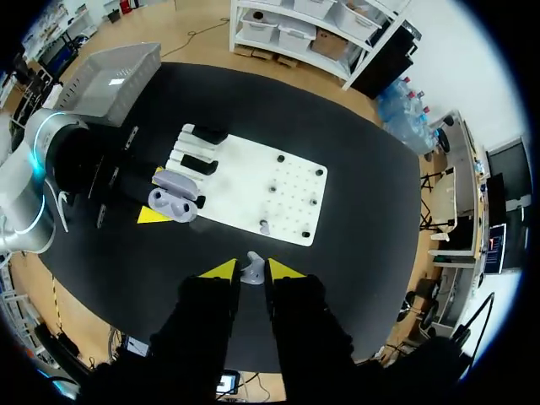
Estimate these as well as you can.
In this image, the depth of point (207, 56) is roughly 121 cm.
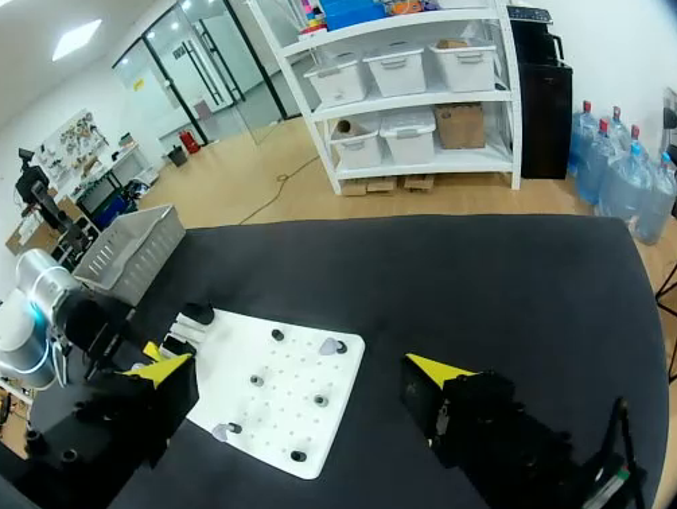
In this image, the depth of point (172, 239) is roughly 55 cm.
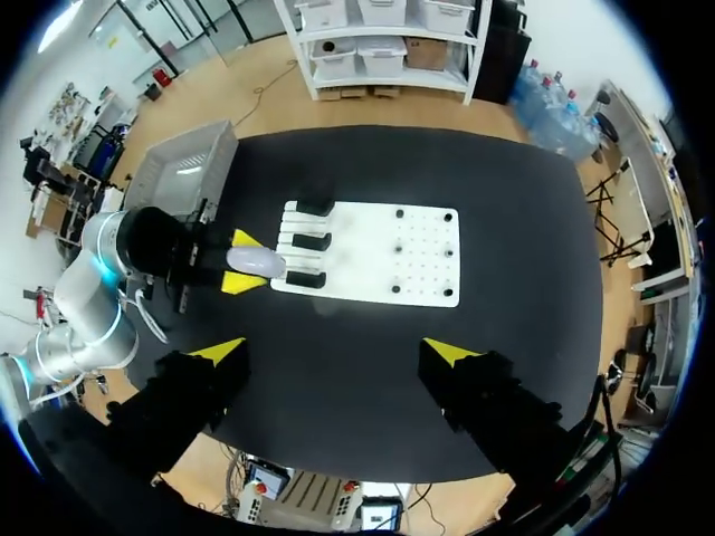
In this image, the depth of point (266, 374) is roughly 35 cm.
